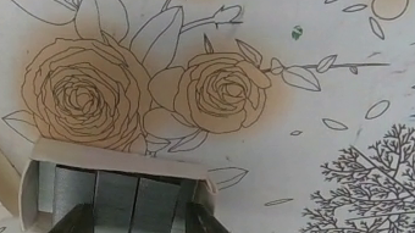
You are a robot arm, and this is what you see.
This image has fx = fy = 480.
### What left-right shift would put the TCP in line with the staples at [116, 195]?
About 0.7 cm to the left, I think.

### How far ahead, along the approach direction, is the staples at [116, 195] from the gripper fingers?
0.5 cm in the pointing direction.

